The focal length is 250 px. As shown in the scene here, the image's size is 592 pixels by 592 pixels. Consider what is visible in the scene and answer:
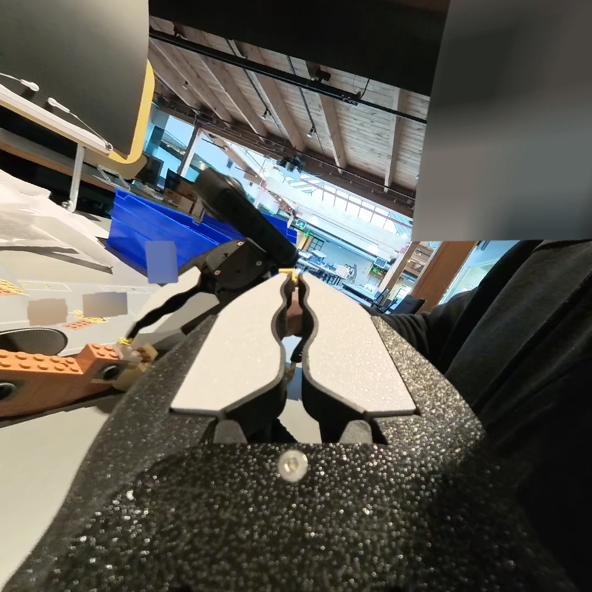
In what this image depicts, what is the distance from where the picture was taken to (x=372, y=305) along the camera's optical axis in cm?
473.5

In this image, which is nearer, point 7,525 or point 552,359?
point 7,525

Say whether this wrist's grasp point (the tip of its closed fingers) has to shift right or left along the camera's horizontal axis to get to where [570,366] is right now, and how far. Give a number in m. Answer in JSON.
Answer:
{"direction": "right", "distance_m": 0.202}

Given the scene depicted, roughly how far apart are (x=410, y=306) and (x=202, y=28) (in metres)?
3.20

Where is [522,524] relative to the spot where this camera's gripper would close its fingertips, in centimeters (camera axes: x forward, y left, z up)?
(-9.8, -4.2, -5.2)

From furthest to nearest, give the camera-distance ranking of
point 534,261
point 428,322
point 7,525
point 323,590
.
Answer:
point 428,322 > point 534,261 > point 7,525 > point 323,590

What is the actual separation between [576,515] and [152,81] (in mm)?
877

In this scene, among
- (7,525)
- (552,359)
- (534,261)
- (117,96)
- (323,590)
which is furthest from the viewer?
(117,96)

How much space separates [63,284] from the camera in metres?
0.27

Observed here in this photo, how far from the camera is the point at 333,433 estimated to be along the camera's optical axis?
0.25 meters

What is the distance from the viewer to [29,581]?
3.9cm

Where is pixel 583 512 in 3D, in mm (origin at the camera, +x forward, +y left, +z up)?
(143, -166, -125)

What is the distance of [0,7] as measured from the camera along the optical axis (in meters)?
0.35

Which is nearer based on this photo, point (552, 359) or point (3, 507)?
point (3, 507)

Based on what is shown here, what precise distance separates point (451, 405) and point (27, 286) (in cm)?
34.5

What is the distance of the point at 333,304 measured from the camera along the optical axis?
0.10 metres

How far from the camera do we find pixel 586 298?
197 mm

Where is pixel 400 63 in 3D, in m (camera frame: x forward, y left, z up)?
(1.859, -0.779, 1.737)

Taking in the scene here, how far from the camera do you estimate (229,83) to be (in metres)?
4.85

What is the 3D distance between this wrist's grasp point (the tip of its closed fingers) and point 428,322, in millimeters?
329

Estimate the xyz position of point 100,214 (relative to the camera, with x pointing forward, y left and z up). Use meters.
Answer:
(1.828, 1.438, 0.598)

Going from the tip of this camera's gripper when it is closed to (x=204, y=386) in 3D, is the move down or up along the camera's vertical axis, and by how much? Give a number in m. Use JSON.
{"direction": "down", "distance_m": 0.036}

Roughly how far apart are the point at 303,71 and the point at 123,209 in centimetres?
470.8

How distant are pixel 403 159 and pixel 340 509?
5.68 m

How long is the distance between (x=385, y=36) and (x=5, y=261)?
2690 mm

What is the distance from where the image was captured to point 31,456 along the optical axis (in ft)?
0.41

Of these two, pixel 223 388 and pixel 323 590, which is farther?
pixel 223 388
